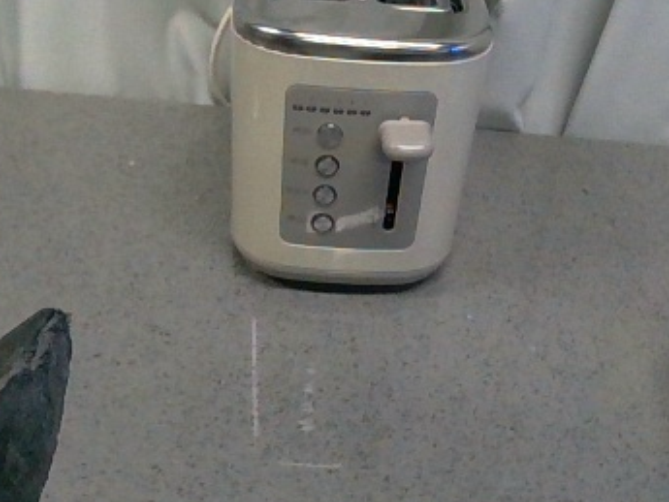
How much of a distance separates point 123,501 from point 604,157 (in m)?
0.515

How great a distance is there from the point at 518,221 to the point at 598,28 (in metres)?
0.196

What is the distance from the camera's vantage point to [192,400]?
1.437ft

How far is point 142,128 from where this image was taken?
0.687 metres

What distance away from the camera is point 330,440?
42.3 cm

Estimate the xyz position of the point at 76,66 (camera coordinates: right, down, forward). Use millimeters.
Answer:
(-247, -176, 722)

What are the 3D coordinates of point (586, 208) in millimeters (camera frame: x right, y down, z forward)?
(205, -35, 634)

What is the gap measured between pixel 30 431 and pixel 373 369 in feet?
1.276

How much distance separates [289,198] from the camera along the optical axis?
46.3 centimetres

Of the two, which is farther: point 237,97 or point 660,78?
point 660,78

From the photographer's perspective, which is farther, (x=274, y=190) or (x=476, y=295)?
(x=476, y=295)

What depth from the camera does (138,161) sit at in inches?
25.27

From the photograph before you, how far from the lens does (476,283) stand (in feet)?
1.777

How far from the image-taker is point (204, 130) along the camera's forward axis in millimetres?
690

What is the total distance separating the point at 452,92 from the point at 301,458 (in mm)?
213

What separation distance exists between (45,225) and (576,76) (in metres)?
0.470

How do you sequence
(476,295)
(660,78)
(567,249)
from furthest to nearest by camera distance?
(660,78), (567,249), (476,295)

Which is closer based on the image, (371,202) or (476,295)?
(371,202)

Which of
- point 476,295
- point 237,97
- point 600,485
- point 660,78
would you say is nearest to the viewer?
point 600,485

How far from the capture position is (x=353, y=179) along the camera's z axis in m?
0.452

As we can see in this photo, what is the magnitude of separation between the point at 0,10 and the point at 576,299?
0.568 m

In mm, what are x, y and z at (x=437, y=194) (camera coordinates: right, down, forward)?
(62, -34, 470)

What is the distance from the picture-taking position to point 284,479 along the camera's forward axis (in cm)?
40.0
